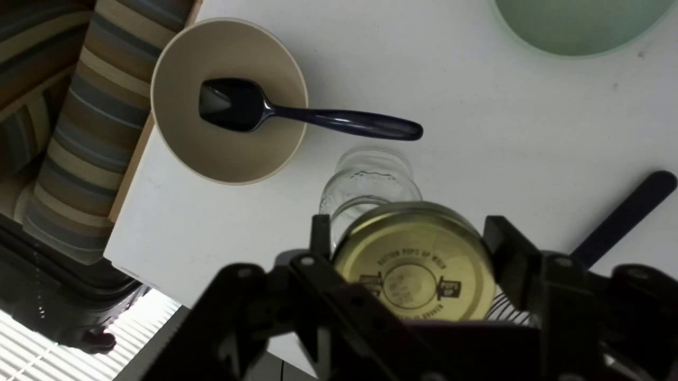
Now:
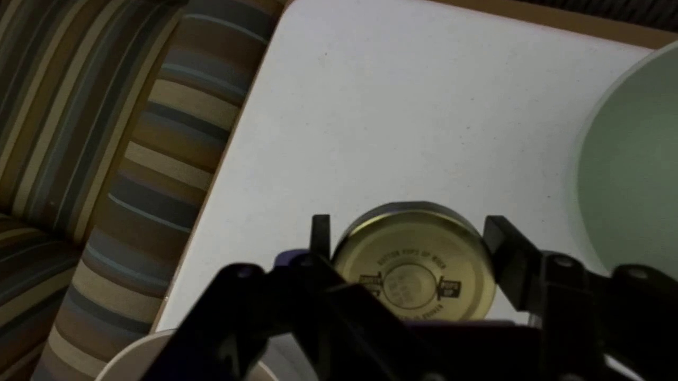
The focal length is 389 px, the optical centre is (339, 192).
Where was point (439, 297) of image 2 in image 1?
moved
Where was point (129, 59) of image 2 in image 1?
out of view
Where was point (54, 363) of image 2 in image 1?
[92, 72]
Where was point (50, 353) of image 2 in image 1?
[86, 64]
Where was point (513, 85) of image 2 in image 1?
out of view
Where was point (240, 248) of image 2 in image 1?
out of view
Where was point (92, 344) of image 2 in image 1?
[124, 59]
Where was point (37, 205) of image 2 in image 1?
out of view
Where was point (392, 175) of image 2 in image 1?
out of view
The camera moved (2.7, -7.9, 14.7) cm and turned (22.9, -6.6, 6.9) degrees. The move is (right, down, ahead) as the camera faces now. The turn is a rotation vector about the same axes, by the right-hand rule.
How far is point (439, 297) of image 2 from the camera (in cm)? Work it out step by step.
Same point in image 1: it moved, so can't triangulate
Depth ≈ 14.9 cm
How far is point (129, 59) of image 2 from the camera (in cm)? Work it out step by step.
Same point in image 1: out of view, so can't triangulate
Depth ≈ 64.1 cm
